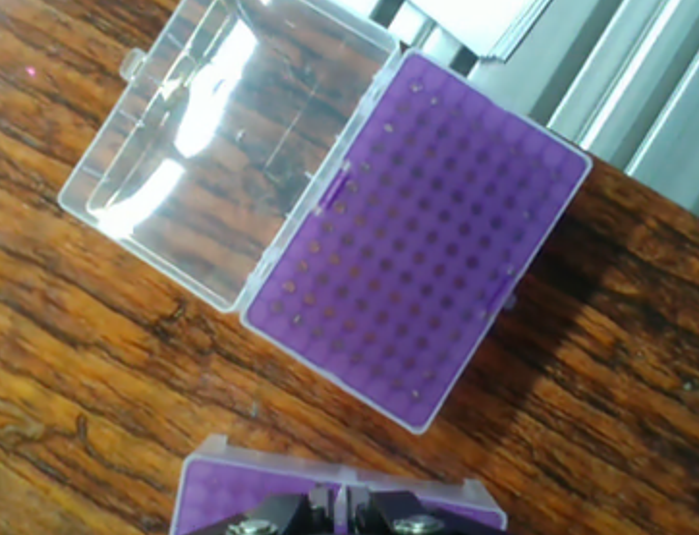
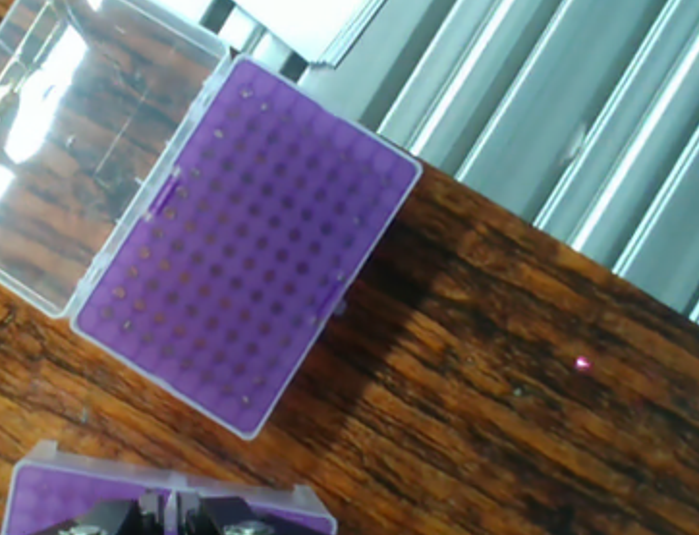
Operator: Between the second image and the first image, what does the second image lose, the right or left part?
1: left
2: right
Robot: 1
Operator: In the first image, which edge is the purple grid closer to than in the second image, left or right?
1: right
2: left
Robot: 1
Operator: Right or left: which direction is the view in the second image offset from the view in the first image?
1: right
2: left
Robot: 1
